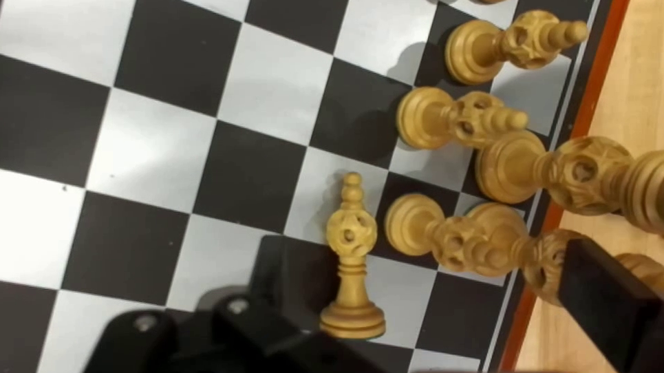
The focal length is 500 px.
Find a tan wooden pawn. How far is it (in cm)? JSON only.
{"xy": [352, 318], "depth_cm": 20.6}
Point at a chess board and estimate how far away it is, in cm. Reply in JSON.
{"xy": [190, 80], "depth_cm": 19.7}
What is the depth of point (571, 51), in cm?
25.1
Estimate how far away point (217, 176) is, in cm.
20.5
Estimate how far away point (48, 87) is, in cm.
18.2
